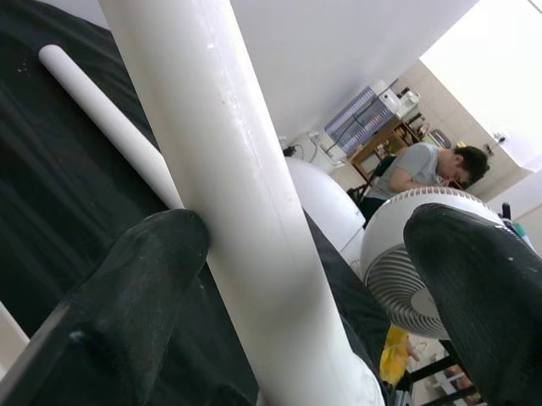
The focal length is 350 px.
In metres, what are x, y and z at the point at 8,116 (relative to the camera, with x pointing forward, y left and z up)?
(0.274, 0.214, 0.069)

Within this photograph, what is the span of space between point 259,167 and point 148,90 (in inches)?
1.37

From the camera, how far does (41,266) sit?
0.677 feet

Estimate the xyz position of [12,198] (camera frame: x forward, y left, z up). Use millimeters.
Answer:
(223, 172, 2)

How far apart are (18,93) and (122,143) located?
9.6cm

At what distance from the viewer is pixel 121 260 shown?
2.56 inches

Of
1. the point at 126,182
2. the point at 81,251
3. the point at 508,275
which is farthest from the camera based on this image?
the point at 126,182

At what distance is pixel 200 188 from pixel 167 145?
0.048 feet

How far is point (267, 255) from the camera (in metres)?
0.092

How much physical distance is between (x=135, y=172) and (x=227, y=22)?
10.63 inches

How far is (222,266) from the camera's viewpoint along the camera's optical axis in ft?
0.314

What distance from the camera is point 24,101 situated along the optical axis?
29.9cm

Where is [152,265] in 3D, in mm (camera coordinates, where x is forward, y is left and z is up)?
(67, 24, -13)

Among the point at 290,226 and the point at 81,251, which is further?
the point at 81,251

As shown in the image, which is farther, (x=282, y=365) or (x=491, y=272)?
(x=282, y=365)

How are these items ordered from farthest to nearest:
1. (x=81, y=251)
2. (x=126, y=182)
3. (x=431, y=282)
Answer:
(x=126, y=182) → (x=81, y=251) → (x=431, y=282)

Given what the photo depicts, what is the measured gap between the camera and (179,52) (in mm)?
83

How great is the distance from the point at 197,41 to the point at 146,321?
0.065 meters

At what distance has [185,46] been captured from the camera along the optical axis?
0.083 meters

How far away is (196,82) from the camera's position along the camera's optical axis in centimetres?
8.5

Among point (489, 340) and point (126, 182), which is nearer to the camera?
point (489, 340)

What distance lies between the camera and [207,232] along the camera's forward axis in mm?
93
